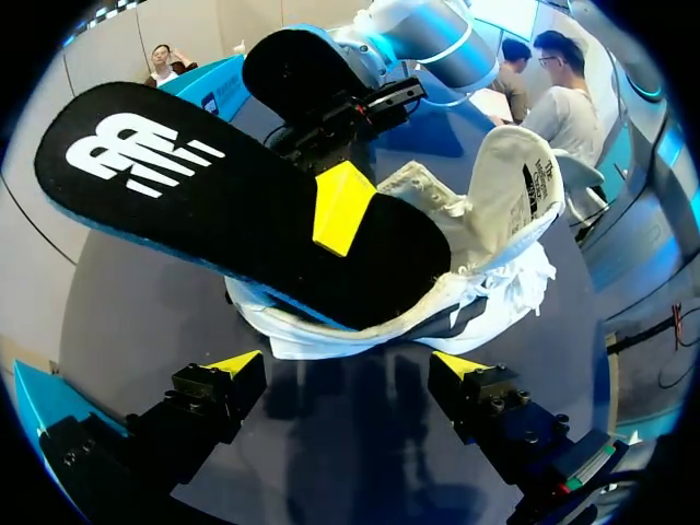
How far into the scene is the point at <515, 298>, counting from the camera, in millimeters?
150 mm

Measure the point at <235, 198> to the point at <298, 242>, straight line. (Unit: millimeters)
31 mm

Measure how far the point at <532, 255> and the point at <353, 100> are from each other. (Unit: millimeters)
182 mm

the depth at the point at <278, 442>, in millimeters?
148 mm

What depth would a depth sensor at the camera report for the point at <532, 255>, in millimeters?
150 mm

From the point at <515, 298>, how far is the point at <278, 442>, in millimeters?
230 mm

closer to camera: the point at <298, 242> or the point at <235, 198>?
the point at <235, 198>

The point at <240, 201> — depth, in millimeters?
72 mm

